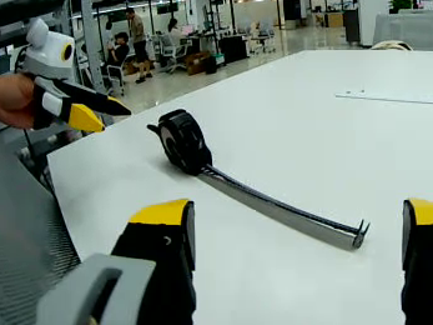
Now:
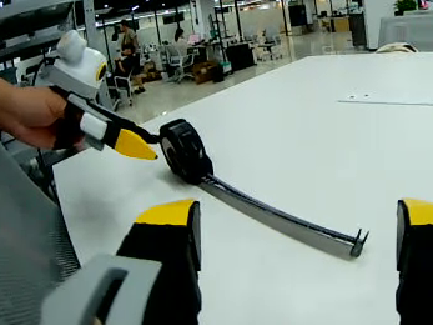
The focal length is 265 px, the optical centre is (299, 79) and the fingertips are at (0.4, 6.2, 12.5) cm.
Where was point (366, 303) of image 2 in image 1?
[366, 294]
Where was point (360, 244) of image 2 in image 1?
[361, 235]
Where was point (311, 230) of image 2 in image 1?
[312, 221]
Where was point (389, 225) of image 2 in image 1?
[395, 223]
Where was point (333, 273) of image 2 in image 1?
[334, 263]
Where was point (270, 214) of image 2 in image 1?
[271, 205]
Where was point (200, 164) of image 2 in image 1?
[199, 154]
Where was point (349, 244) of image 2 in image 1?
[351, 235]
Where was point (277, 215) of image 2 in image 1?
[278, 206]
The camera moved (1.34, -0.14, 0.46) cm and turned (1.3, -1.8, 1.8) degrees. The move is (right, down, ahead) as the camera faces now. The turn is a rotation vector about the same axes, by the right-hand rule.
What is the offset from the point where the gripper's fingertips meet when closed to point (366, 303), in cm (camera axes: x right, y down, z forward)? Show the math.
In image 1: (366, 294)
Lens distortion: too large to triangulate
Estimated depth ≈ 14.0 cm
Right of the camera ≈ 4.9 cm
Down from the camera ≈ 16.7 cm
From the fingertips = (right, down, depth) − fingertips = (4.9, 16.7, 14.0) − (0.4, 6.2, 12.5) = (4.5, 10.5, 1.5) cm
Would the fingertips close on that exact spot? no
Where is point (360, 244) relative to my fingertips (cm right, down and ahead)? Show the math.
In image 1: (361, 235)
Lens distortion: large, but it mostly cancels out here
Without the rotation = (361, 235) rotated by (-1.3, 1.8, -1.8) degrees = (376, 242)
Parallax in x = 376 − 360 = 16 px
Pixels from centre = 376 − 299 = 77 px
Depth = (focal length × move right − pixels from centre × move ahead) / parallax = (265 × 1.34 − 77 × 0.46) / 16 = (355.1 − 35.42) / 16 = 319.68 / 16 = 20.0 cm
Right of the camera ≈ 5.4 cm
Down from the camera ≈ 14.8 cm
From the fingertips = (right, down, depth) − fingertips = (5.4, 14.8, 20.0) − (0.4, 6.2, 12.5) = (5.0, 8.6, 7.5) cm
Would the fingertips close on that exact spot? no
